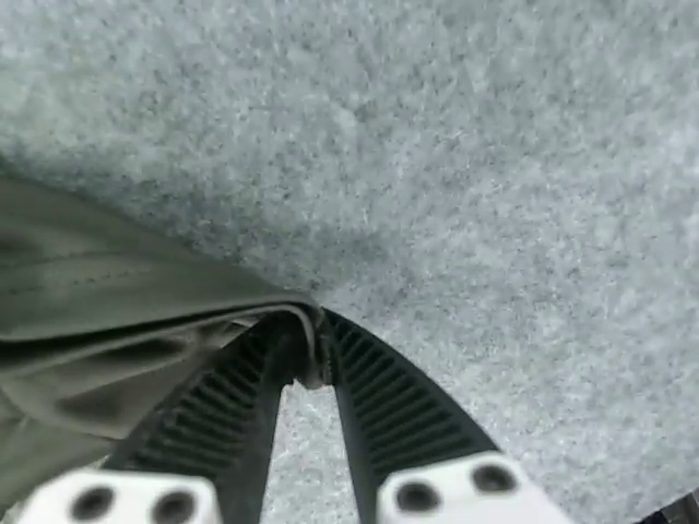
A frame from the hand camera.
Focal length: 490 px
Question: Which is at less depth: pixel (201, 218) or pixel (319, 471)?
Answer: pixel (201, 218)

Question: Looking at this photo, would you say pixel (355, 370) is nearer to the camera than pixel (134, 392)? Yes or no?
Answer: yes

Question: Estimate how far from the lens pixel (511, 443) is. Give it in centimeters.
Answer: 16.5cm

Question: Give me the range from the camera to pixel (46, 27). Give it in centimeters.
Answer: 11.1cm

